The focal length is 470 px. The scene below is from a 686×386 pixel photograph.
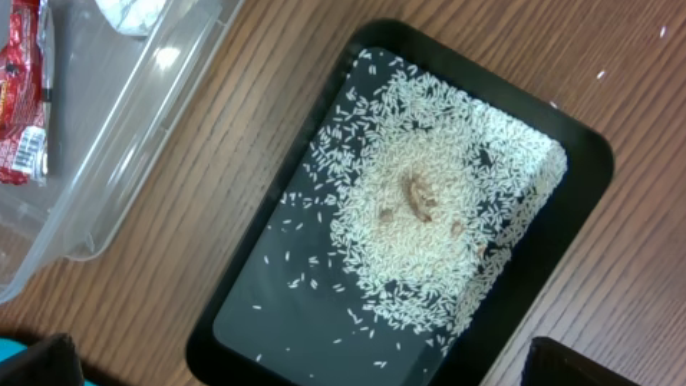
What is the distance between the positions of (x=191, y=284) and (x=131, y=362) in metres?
0.081

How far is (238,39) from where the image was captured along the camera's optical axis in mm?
321

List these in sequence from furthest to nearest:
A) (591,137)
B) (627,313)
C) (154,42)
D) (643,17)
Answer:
(627,313) > (643,17) > (591,137) > (154,42)

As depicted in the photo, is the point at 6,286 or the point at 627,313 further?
the point at 627,313

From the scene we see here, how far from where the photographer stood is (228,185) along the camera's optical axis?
0.335m

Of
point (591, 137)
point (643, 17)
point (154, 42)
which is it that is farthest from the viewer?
point (643, 17)

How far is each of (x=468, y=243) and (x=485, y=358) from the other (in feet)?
0.258

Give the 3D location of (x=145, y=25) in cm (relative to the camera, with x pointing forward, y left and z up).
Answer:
(28.8, 12.7, 10.8)

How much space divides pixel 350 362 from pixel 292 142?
172 millimetres

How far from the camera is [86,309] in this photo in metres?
0.341

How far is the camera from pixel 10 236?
1.074 ft

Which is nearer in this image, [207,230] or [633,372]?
[207,230]

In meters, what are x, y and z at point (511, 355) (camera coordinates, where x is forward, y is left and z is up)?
(0.365, -0.126, -0.123)

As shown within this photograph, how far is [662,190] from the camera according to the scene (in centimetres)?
35.2

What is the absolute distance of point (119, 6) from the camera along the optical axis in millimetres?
274

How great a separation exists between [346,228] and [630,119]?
213 mm

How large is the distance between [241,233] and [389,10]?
0.189 m

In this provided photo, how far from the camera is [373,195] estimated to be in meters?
0.338

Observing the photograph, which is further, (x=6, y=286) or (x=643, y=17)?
(x=643, y=17)

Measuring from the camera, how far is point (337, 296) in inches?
13.69

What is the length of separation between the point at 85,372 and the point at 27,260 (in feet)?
0.533

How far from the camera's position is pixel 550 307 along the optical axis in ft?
1.183

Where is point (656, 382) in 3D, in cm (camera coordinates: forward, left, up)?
(37.4, -23.5, -14.3)
